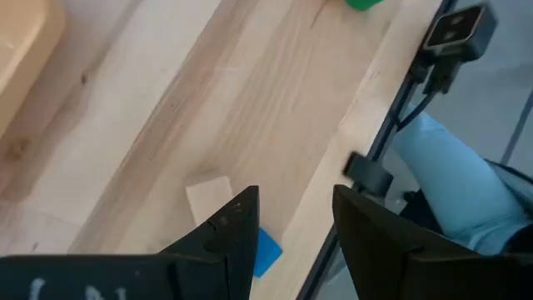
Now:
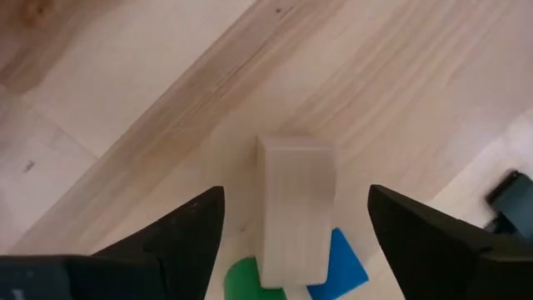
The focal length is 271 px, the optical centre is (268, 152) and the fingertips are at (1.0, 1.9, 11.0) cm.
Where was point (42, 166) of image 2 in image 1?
[44, 243]
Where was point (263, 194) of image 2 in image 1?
[192, 217]
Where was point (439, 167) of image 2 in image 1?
[305, 162]
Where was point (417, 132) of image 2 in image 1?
[283, 146]
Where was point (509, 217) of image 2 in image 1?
[359, 180]
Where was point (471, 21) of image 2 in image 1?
[291, 74]
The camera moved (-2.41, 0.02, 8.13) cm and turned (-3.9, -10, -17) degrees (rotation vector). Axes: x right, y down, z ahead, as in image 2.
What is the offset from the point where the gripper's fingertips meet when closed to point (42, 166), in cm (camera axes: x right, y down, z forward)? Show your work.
In image 1: (44, 243)
Lens distortion: small
Without the rotation = (44, 243) rotated by (3.9, 10, 17) degrees = (104, 160)
Disparity in x = 104 - 42 = 62 px
Pixels from centre = 104 - 268 = -164 px
Depth = (focal length * move right - pixels from centre * move ahead) / disparity = (271 * (-2.41) - (-164) * 8.13) / 62 = (-653.11 - (-1333.32)) / 62 = 680.21 / 62 = 11.0 cm
Right of the camera = (x - centre x) * depth / focal length = (42 - 268) * 11.0 / 271 = -9.2 cm
Down from the camera = (y - centre y) * depth / focal length = (166 - 152) * 11.0 / 271 = 0.6 cm
From the fingertips = (right, down, depth) - fingertips = (-9.2, 0.6, 11.0) - (1.0, 1.9, 11.0) = (-10.2, -1.3, 0.0) cm
Is that point where the fingertips would close? no
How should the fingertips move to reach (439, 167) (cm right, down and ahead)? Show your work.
In image 1: (305, 162)
Lens distortion: small
Without the rotation = (305, 162) rotated by (3.9, 10, 17) degrees = (352, 162)
Disparity in x = 352 - 439 = -87 px
Pixels from centre = 352 - 268 = 84 px
Depth = (focal length * move right - pixels from centre * move ahead) / disparity = (271 * (-2.41) - 84 * 8.13) / (-87) = (-653.11 - 682.92) / (-87) = -1336.03 / (-87) = 15.4 cm
Right of the camera = (x - centre x) * depth / focal length = (439 - 268) * 15.4 / 271 = 9.7 cm
Down from the camera = (y - centre y) * depth / focal length = (167 - 152) * 15.4 / 271 = 0.9 cm
From the fingertips = (right, down, depth) - fingertips = (9.7, 0.9, 15.4) - (1.0, 1.9, 11.0) = (8.7, -1.0, 4.4) cm
Is that point where the fingertips would close? no
